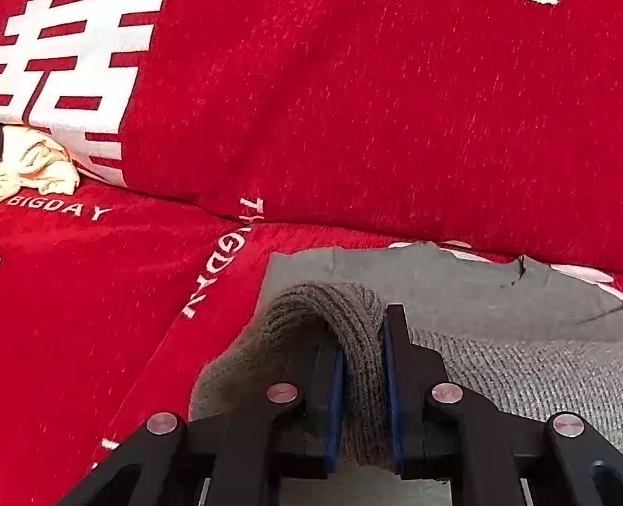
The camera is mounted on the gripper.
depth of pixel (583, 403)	0.09 m
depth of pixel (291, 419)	0.08 m
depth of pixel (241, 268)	0.43 m
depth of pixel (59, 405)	0.28 m
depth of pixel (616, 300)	0.36 m
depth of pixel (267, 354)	0.12 m
